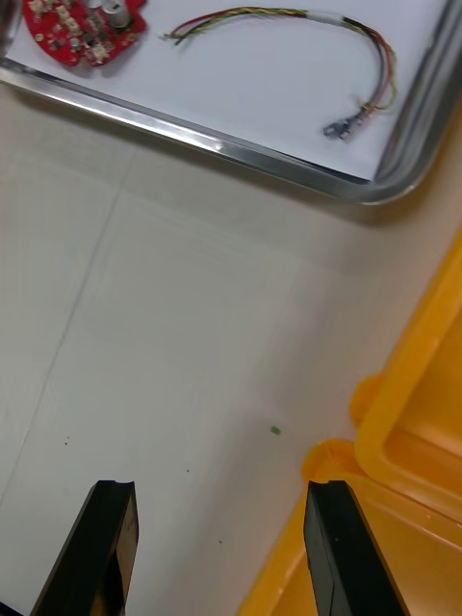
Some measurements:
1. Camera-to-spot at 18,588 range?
around 13.9 in
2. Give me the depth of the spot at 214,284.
around 11.5 in
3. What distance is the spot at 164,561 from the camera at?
around 12.9 in
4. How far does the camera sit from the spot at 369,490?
around 8.9 in
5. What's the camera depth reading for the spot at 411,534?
around 11.4 in
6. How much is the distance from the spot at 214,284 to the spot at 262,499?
around 7.0 in
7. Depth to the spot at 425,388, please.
around 10.9 in
